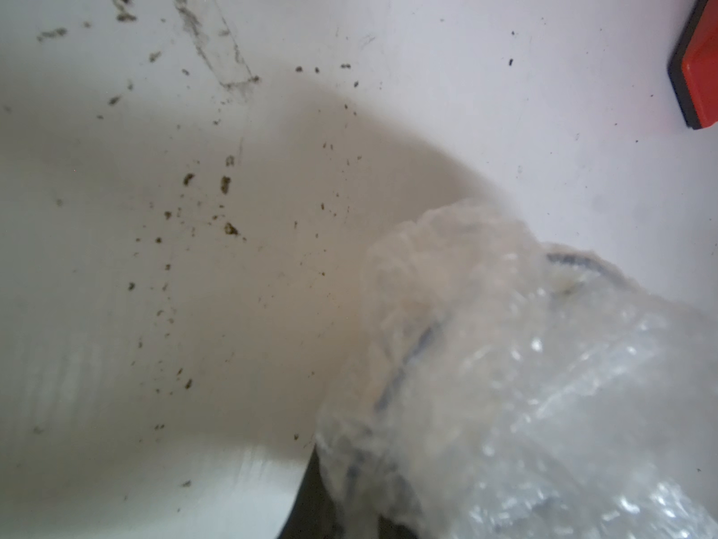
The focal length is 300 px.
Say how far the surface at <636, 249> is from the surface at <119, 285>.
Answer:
29.2 cm
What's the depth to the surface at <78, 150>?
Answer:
7.9 cm
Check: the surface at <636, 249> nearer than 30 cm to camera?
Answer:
yes
